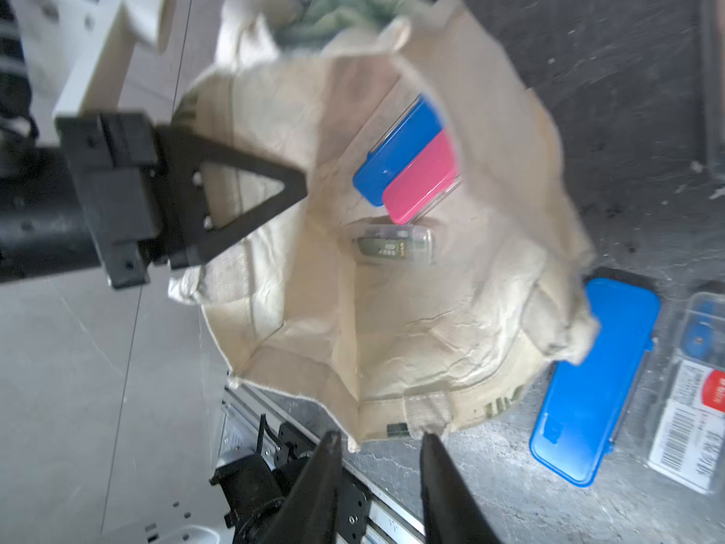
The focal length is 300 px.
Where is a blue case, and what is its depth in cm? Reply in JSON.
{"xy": [582, 406], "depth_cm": 25.3}
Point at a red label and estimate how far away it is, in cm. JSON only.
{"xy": [718, 390], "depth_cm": 21.7}
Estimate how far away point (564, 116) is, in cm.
29.9
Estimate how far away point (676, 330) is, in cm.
23.5
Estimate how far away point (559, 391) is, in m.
0.27
